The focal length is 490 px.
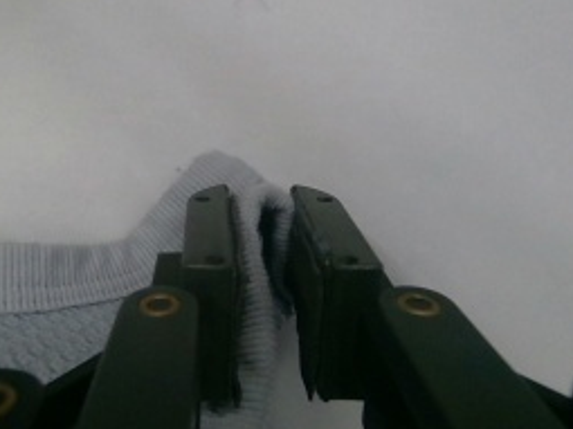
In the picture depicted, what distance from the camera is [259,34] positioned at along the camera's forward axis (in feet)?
0.47

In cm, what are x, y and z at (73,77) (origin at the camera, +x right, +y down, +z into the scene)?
(-6.0, -3.9, 13.0)

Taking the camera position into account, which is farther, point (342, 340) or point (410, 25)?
point (410, 25)

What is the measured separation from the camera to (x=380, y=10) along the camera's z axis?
0.506 ft

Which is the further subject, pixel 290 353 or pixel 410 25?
pixel 410 25

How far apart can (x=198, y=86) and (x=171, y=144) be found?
0.02m

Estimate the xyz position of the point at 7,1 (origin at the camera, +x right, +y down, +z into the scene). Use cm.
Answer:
(-8.3, -6.4, 13.3)

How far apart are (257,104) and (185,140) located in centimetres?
2.3

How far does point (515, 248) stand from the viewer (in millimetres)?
136

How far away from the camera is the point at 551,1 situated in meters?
0.17

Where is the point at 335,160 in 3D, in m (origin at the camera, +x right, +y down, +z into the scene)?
(0.013, -0.015, 0.135)

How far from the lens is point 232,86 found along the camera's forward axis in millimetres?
137

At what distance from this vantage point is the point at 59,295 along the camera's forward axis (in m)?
0.09

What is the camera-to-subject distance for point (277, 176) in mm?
130

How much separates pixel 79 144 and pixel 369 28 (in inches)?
3.66

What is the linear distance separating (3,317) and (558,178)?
0.14 m

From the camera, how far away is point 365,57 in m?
0.15

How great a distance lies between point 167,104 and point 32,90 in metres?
0.04

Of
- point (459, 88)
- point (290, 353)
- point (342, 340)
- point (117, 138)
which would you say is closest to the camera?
point (342, 340)

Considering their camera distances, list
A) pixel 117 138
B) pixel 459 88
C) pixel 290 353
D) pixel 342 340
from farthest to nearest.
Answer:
pixel 459 88
pixel 117 138
pixel 290 353
pixel 342 340

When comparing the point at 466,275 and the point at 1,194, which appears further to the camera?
the point at 466,275

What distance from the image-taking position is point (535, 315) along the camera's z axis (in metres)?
0.13
